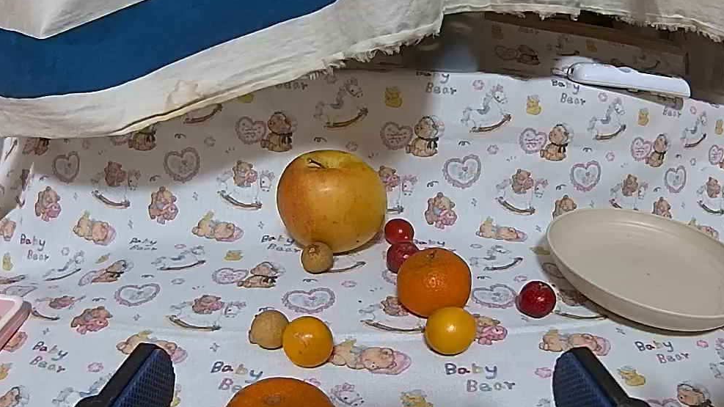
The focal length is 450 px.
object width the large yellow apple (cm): 9
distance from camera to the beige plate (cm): 32
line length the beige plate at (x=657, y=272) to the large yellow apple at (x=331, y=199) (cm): 28
